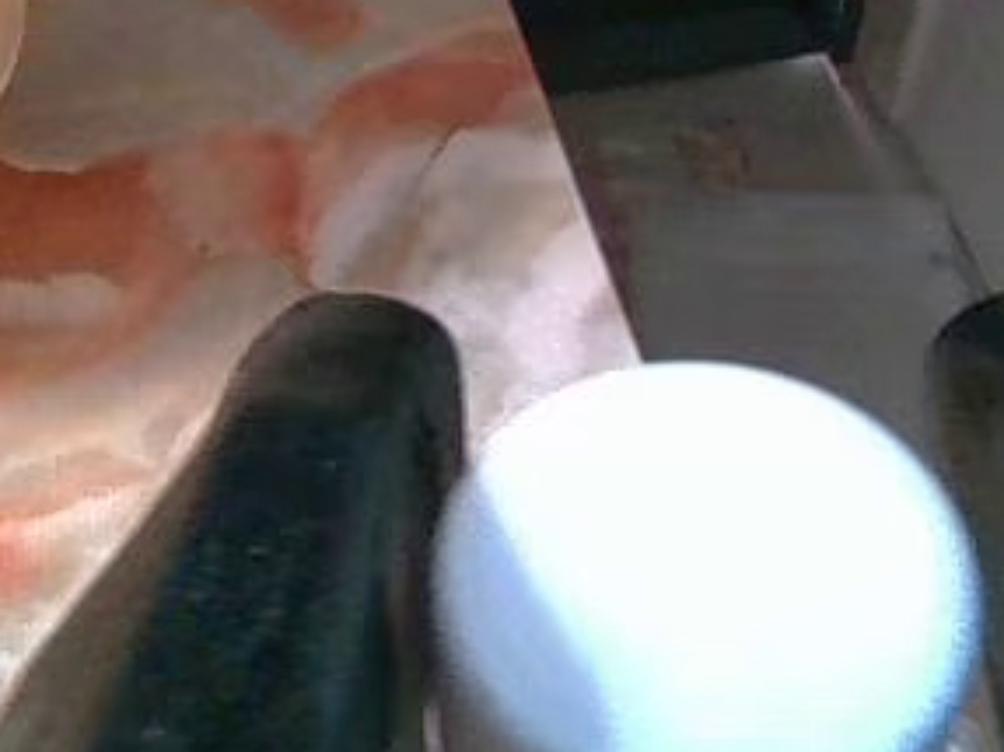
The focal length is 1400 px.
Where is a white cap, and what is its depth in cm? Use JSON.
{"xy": [708, 620], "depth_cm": 7.4}
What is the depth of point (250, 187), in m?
0.27
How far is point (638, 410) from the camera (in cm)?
8.5
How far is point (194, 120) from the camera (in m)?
0.28
